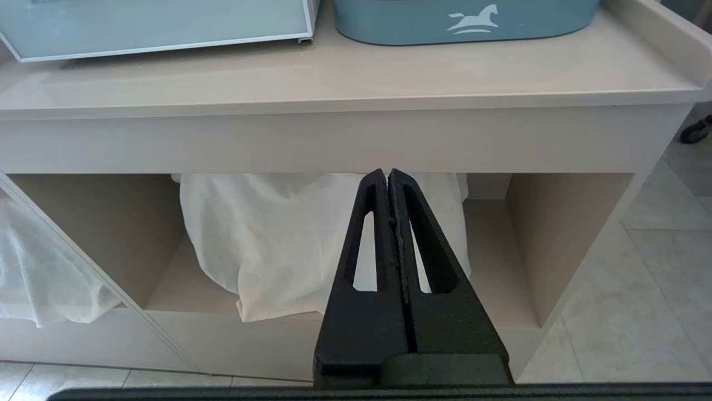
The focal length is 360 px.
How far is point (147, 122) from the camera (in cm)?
39.7
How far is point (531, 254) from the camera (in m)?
0.729
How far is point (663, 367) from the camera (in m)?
0.999
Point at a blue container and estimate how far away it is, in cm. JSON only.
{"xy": [396, 23], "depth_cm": 41.4}
